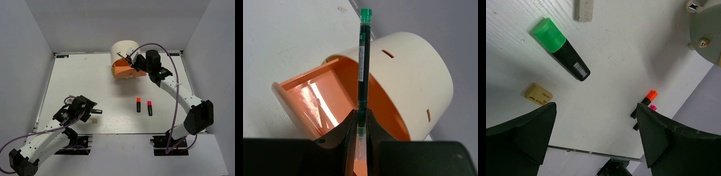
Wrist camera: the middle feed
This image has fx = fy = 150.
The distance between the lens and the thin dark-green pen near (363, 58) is 12.7 cm.
